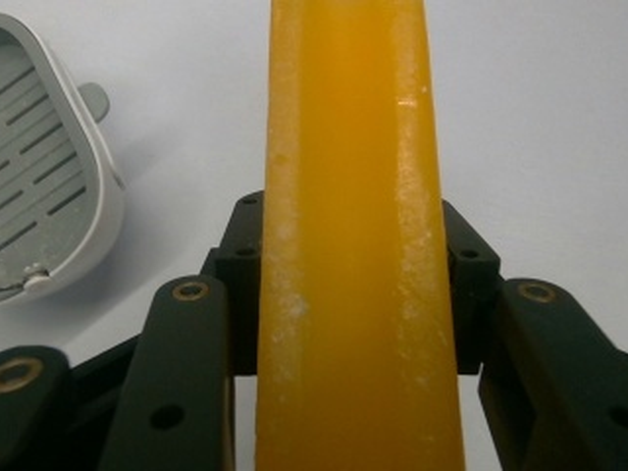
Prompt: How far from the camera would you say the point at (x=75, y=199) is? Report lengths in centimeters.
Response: I'd estimate 17.7 centimeters.

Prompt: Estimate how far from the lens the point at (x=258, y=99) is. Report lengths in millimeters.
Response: The point at (x=258, y=99) sits about 239 millimeters away.

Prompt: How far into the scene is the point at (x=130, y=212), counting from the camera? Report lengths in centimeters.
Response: About 21.8 centimeters from the camera.

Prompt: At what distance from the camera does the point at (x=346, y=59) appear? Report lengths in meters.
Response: It's 0.084 meters away.

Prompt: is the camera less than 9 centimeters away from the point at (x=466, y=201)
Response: No.

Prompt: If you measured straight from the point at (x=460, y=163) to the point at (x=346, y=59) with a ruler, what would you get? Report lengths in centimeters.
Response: Close to 17.0 centimeters.

